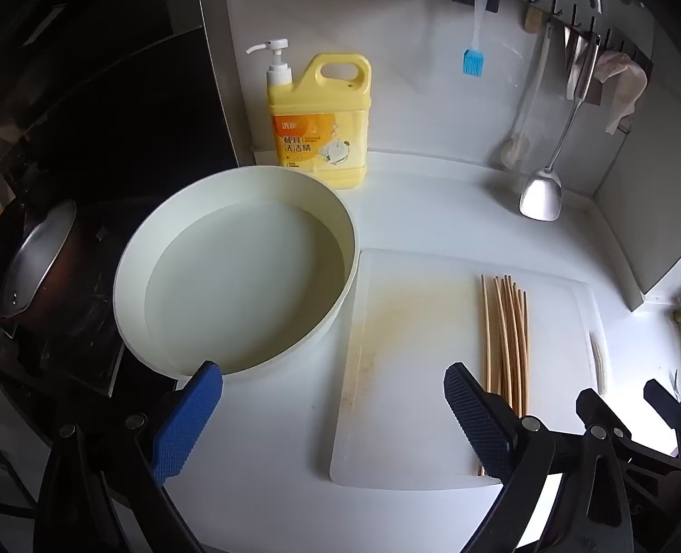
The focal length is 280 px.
Which object lies further away from the lens, the round white basin at (238,273) or point (383,415)?
=> round white basin at (238,273)
Point (245,182) or point (109,224): which one is farther away from the camera?
=> point (109,224)
Is point (411,465) nearer to the camera than point (233,105), or the other way round?
=> point (411,465)
Distance of point (188,282) from the lens (millimetres)?
=> 311
How far away does point (323,231) sit from the point where this was shot (millimetres)?
=> 355
